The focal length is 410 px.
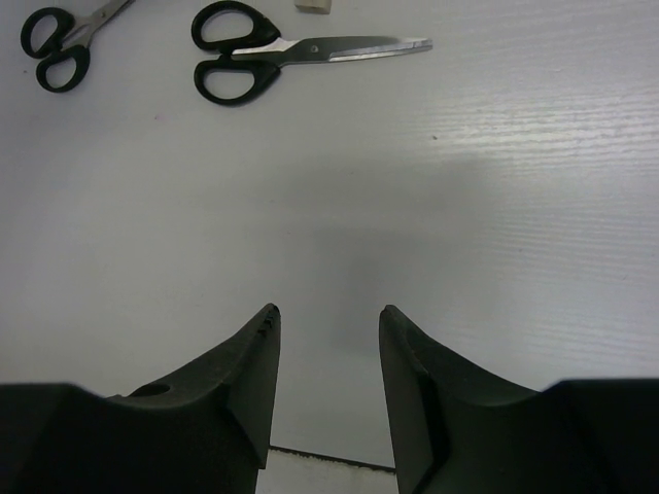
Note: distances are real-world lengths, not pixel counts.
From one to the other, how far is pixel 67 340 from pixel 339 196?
29.7 cm

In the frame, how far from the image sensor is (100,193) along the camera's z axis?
1.071 feet

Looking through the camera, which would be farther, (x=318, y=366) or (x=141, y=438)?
(x=318, y=366)

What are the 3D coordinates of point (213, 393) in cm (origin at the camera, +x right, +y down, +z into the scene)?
(-2.1, 2.5, 7.1)

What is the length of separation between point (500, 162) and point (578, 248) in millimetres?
67

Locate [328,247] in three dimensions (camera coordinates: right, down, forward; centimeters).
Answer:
(-0.4, -0.2, 27.8)

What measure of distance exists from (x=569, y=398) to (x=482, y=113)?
228 mm

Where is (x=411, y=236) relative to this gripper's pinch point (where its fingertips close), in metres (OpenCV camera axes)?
(0.051, -0.032, 0.111)

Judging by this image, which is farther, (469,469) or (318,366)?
(318,366)

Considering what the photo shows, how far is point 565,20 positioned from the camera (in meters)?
0.213

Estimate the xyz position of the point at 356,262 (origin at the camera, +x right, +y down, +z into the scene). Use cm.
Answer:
(1.5, 0.9, 27.4)

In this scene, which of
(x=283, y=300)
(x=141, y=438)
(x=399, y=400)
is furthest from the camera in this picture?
(x=283, y=300)

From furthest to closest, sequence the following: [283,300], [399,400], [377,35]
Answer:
[283,300] → [377,35] → [399,400]

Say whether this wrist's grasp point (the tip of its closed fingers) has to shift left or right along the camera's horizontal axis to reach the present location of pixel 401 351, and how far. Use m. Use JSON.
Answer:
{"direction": "right", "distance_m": 0.018}

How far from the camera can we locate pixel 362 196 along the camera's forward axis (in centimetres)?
26.4

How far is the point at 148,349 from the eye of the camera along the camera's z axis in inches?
13.59

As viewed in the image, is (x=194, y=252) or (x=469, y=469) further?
(x=194, y=252)

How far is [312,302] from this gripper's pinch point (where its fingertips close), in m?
0.143

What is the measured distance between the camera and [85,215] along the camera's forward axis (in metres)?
0.335

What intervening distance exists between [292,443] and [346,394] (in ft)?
0.220

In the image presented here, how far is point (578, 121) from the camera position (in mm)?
220

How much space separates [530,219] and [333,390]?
0.591 ft

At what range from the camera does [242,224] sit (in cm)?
29.4

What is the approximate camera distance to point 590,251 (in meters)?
0.231

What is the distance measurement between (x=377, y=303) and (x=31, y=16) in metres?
0.337

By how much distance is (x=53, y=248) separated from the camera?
1.161 feet

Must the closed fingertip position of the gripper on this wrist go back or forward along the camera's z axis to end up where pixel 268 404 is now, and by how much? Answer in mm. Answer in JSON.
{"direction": "back", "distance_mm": 33}
